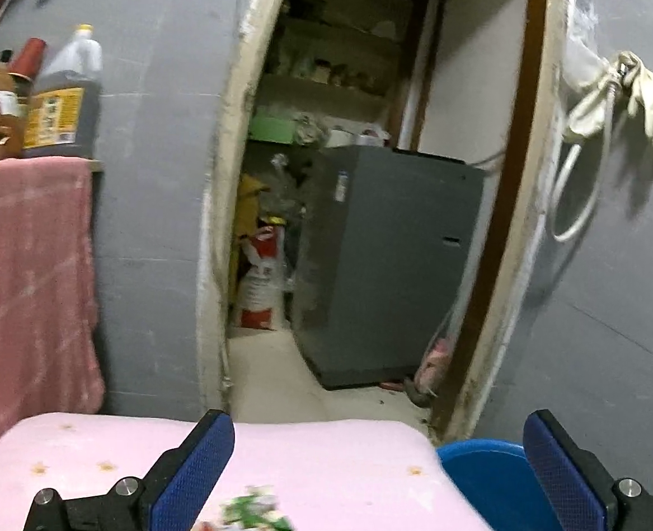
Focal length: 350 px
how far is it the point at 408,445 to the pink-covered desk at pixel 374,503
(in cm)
8.8
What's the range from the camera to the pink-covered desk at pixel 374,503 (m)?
0.223
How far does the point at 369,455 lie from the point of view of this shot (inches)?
11.0
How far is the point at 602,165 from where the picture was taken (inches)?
23.0
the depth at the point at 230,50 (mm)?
514
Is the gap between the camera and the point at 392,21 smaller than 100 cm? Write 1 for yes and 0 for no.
0
